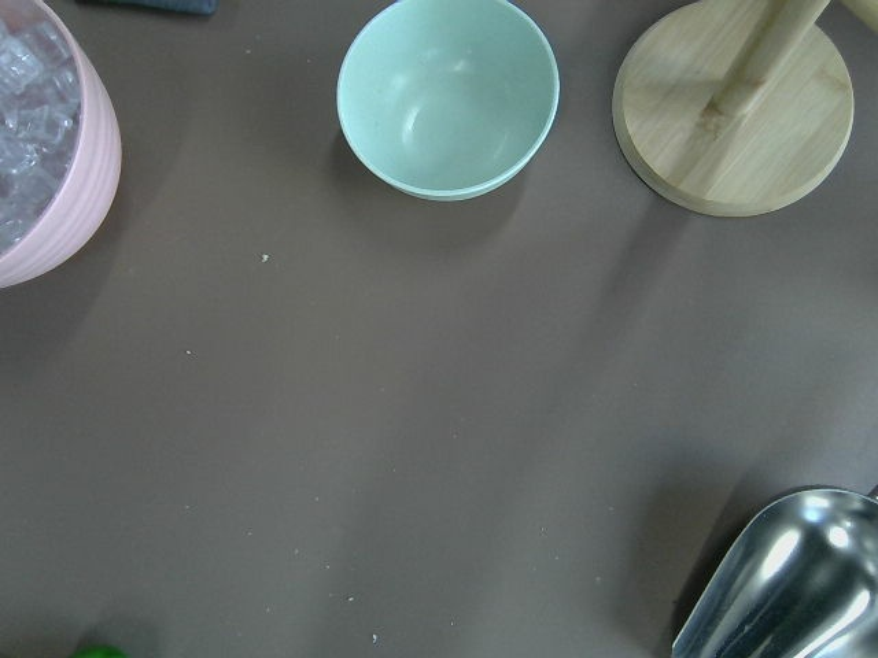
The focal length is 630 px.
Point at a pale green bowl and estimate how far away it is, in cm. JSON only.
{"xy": [449, 85], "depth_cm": 43.1}
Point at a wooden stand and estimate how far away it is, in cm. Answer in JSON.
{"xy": [733, 96], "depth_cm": 38.8}
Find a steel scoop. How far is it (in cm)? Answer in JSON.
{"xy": [790, 592], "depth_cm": 35.8}
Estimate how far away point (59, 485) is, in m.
0.427
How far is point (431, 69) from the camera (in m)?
0.427
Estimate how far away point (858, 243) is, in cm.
40.0
